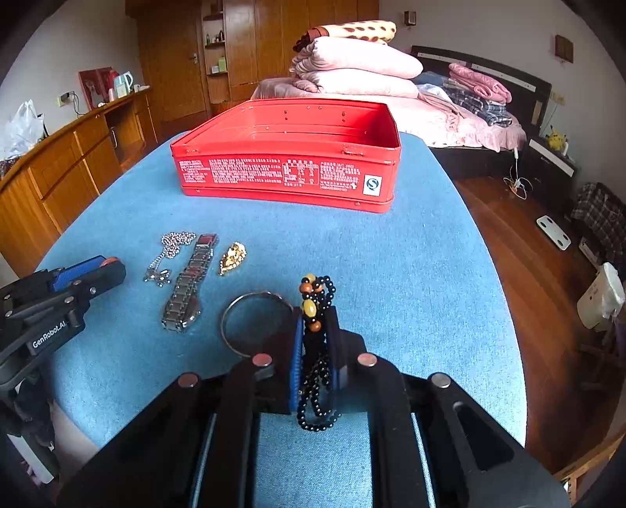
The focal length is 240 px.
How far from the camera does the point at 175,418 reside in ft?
0.149

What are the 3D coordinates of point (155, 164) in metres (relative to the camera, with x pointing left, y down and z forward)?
(0.291, -0.168, 0.346)

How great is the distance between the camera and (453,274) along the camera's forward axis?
17.1 centimetres

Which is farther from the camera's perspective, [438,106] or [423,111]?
[438,106]

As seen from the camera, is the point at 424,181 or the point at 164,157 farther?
the point at 164,157

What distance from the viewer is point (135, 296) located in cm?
15.8

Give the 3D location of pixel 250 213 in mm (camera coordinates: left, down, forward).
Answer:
(61, -41, 225)

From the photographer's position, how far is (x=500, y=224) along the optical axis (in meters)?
1.030

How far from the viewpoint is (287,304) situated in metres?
0.155

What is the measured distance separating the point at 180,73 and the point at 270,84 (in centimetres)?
231.0

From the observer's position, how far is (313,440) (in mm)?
97

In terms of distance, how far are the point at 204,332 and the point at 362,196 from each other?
0.173m

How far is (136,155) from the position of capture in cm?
116.7

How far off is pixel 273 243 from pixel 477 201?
4.736 feet

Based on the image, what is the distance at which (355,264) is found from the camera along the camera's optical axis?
0.180 meters

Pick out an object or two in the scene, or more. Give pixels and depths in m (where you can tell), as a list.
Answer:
- open red tin box (290, 176): 0.214 m
- white bin (603, 297)

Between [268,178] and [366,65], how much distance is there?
3.699 ft

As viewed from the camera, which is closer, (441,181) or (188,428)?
(188,428)
